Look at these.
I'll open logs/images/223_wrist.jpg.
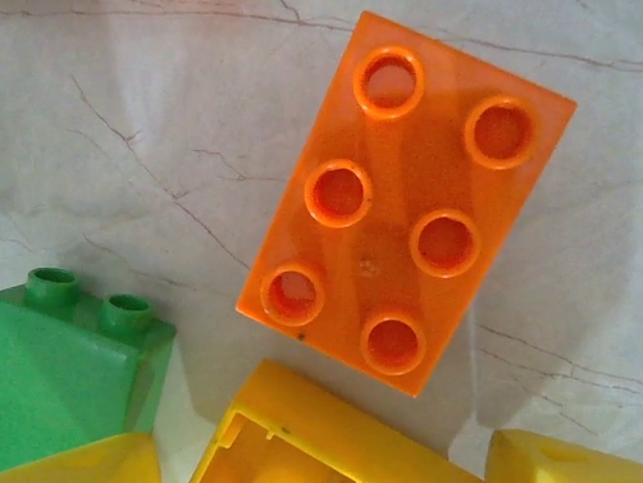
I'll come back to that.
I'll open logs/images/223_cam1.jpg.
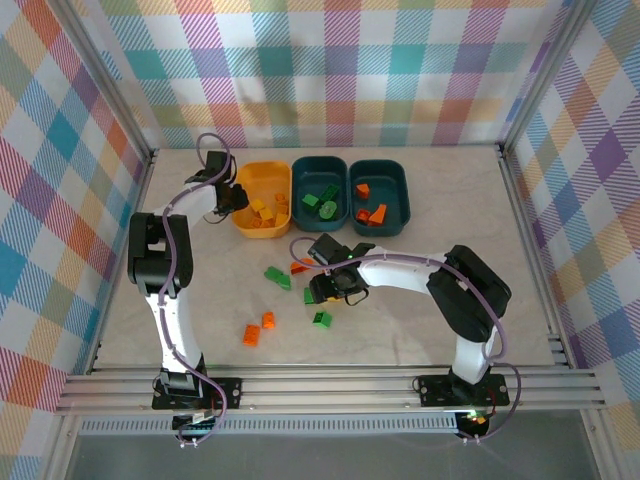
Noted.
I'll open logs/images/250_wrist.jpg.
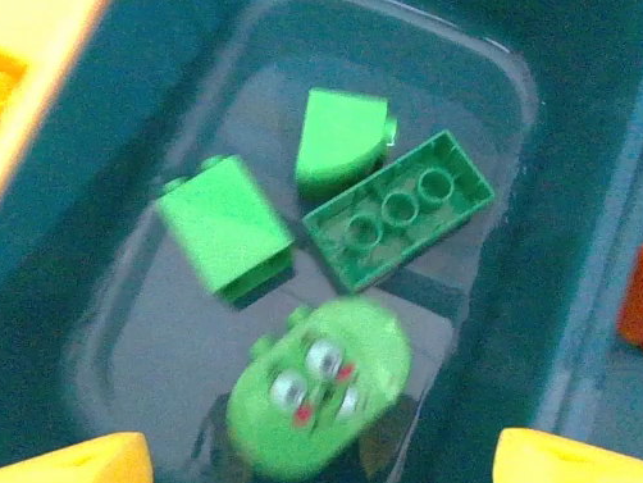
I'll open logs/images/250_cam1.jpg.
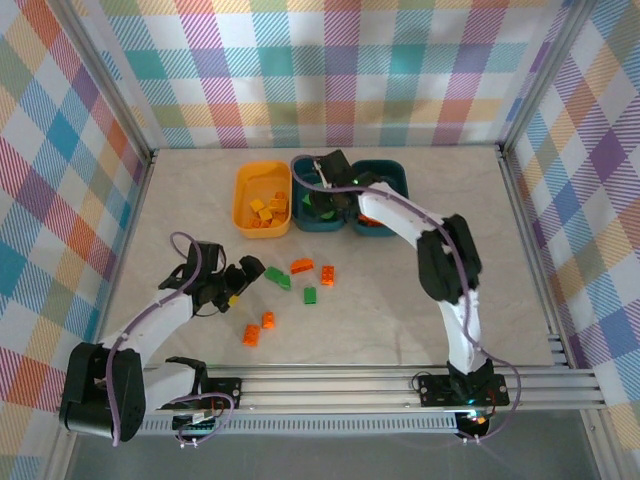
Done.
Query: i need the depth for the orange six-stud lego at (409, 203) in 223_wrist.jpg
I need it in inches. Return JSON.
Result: {"estimate_in": 2.7}
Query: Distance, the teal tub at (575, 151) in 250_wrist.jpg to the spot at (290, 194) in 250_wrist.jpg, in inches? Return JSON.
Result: {"estimate_in": 4.2}
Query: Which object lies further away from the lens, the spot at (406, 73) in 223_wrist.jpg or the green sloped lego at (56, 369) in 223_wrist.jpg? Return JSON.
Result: {"estimate": "green sloped lego at (56, 369) in 223_wrist.jpg"}
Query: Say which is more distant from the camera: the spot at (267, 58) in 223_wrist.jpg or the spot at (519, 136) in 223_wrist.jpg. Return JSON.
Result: {"estimate": "spot at (267, 58) in 223_wrist.jpg"}
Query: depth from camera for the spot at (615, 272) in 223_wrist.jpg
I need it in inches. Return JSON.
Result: {"estimate_in": 3.4}
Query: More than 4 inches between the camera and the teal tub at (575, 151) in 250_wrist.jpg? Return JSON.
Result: {"estimate": true}
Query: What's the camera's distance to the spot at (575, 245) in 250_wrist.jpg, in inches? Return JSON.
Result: {"estimate_in": 5.7}
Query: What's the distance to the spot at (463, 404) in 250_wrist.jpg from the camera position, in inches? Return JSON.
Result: {"estimate_in": 6.7}
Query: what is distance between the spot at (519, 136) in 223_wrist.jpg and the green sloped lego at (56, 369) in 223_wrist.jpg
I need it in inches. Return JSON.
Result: {"estimate_in": 3.4}
